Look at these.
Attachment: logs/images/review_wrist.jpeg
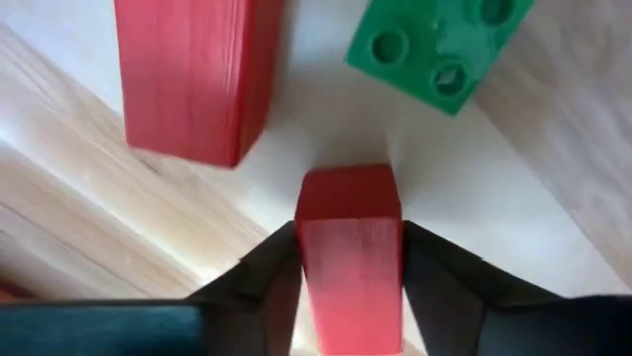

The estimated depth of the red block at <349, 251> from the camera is 91 mm.
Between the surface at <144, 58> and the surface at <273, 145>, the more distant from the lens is the surface at <273, 145>.
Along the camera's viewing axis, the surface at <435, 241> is 87 mm out.
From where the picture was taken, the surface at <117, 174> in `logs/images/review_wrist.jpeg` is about 122 mm away.
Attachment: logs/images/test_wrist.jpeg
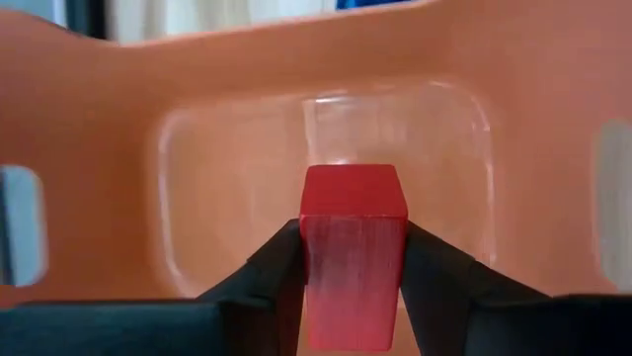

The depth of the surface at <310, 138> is 221 mm.
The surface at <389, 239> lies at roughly 89 mm from the camera.
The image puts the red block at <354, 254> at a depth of 91 mm.
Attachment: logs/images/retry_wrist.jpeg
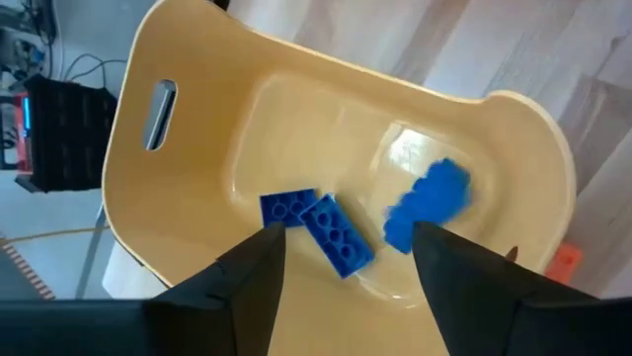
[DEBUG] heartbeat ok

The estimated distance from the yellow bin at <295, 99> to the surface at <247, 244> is 238 mm.
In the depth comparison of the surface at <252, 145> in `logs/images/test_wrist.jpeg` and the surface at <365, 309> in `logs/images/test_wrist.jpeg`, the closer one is the surface at <365, 309> in `logs/images/test_wrist.jpeg`.
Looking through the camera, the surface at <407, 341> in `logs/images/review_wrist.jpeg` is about 158 mm away.
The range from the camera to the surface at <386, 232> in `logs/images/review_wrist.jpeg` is 87 mm.
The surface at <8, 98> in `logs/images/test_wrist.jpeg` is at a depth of 143 mm.
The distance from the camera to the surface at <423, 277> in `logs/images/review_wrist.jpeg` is 84 mm.
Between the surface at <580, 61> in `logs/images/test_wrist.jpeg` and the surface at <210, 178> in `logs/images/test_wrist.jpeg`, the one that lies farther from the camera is the surface at <210, 178> in `logs/images/test_wrist.jpeg`.
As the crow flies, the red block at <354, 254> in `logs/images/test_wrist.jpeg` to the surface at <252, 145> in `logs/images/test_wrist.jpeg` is 155 mm.
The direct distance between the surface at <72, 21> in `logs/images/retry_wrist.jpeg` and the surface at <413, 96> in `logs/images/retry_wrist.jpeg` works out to 2587 mm.
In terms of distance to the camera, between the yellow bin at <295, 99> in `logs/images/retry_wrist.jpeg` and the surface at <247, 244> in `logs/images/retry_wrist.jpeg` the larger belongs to the yellow bin at <295, 99> in `logs/images/retry_wrist.jpeg`.
